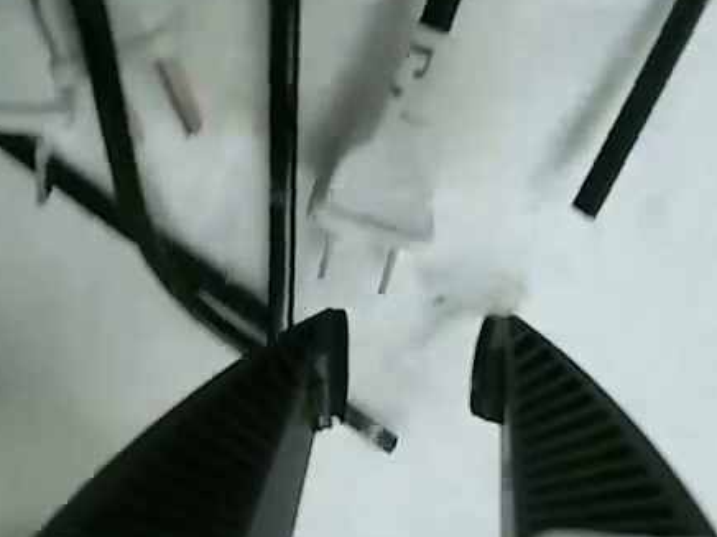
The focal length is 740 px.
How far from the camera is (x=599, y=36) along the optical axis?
5.05 inches

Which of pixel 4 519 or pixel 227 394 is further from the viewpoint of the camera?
pixel 4 519

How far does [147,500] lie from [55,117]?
0.073 metres

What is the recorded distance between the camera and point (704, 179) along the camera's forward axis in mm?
141

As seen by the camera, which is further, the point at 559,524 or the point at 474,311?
the point at 474,311

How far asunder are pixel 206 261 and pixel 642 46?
0.096 meters

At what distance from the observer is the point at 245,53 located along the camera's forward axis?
13.5 centimetres

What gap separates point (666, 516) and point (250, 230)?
0.319 feet

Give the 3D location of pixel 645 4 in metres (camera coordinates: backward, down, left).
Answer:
(-0.125, -0.045, -0.049)

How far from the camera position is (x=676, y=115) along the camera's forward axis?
0.442 feet

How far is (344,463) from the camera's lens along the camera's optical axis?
0.620 ft

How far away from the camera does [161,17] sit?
0.133 metres

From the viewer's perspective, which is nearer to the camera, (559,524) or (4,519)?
(559,524)

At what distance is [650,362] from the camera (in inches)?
6.47

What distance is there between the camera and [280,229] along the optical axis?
0.150 metres

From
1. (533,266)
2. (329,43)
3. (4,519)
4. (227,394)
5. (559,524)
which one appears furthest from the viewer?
(4,519)

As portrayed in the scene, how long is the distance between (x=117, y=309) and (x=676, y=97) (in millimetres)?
124

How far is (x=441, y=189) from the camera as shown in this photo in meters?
0.147

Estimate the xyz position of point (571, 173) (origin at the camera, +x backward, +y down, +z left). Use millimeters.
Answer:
(-142, -18, -41)

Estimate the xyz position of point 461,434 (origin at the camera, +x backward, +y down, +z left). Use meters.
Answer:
(-0.180, 0.040, -0.025)

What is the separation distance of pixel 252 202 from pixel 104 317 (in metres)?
0.047

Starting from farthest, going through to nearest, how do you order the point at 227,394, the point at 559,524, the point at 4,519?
the point at 4,519, the point at 227,394, the point at 559,524

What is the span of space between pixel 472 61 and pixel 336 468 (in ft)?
0.353
